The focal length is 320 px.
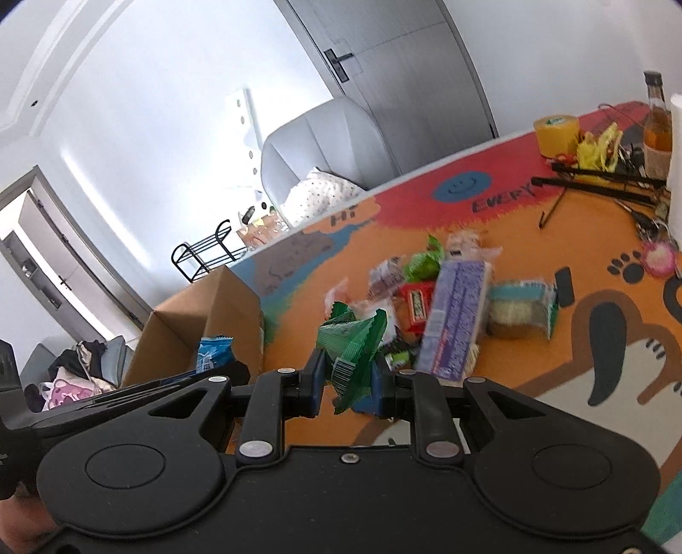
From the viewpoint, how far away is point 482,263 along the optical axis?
0.253 meters

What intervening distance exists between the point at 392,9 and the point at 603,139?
5.677ft

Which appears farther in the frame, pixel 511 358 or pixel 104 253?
pixel 104 253

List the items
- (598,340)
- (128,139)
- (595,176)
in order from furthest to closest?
(128,139)
(595,176)
(598,340)

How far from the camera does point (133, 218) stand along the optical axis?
86.54 inches

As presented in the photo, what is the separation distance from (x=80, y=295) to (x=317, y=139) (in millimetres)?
3078

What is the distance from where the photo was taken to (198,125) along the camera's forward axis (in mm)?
1767

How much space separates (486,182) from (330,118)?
0.779 m

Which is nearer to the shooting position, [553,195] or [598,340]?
[598,340]

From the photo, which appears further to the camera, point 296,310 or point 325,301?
point 296,310

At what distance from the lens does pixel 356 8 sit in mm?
1322

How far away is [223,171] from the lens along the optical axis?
1.971 m

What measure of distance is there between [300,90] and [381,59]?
1.704ft

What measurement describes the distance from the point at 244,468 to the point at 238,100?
2083 millimetres

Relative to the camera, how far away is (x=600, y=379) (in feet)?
0.559

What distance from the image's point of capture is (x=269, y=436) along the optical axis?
0.199ft

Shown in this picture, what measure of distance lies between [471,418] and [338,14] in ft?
6.646

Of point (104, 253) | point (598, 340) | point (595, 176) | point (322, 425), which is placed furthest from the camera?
point (104, 253)

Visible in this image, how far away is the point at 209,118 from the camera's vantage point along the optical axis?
1740mm

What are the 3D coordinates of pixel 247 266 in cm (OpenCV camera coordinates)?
(-20.9, -3.0, 62.6)

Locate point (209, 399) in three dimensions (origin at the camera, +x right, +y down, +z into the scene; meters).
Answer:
(-0.038, 0.032, 0.076)

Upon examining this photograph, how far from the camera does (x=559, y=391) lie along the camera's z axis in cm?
18.5

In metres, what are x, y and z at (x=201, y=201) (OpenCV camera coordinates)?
(-1.094, -0.592, 2.116)
